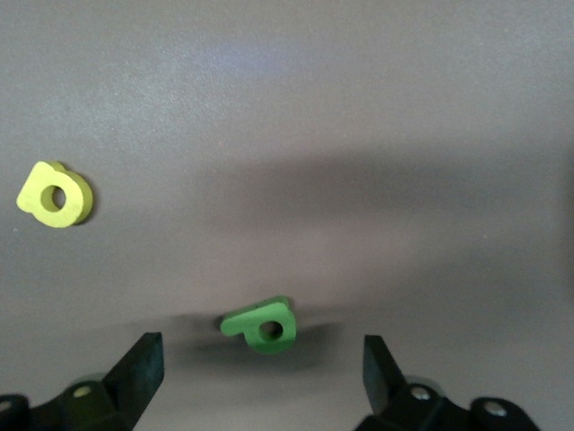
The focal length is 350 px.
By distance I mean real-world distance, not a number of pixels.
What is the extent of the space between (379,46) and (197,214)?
0.104 meters

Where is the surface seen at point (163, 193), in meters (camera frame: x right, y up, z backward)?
(-0.055, 0.010, -0.153)

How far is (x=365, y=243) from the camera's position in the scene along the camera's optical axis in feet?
0.518

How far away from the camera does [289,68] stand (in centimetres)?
14.2

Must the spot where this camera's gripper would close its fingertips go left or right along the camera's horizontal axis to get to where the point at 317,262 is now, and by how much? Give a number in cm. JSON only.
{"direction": "right", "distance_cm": 2.4}

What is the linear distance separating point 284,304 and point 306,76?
9.9cm

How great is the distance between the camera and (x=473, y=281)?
0.162 meters

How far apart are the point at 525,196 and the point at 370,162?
0.071 m

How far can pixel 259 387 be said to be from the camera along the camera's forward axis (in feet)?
0.567

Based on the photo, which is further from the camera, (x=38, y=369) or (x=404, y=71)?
(x=38, y=369)

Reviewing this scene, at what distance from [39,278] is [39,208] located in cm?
3.7

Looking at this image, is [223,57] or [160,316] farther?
[160,316]

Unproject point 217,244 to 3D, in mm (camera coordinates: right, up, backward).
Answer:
(-33, -13, -158)

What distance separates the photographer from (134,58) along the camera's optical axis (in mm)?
141

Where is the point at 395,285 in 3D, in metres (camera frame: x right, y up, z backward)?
(0.050, -0.032, -0.162)

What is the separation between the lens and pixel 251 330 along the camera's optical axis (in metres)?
0.159

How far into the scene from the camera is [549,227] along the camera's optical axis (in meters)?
0.157

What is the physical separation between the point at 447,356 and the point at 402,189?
88 millimetres

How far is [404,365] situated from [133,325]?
0.134 m

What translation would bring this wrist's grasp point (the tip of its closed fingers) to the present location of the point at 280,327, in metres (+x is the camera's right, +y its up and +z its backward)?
(0.007, 0.008, 0.000)

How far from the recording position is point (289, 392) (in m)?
0.174

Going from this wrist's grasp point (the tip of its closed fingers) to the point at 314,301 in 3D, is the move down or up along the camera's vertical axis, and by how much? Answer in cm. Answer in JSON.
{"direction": "up", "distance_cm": 2.0}

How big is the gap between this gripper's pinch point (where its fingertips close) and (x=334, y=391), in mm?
45

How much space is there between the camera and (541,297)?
16.4 cm

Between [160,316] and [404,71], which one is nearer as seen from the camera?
[404,71]
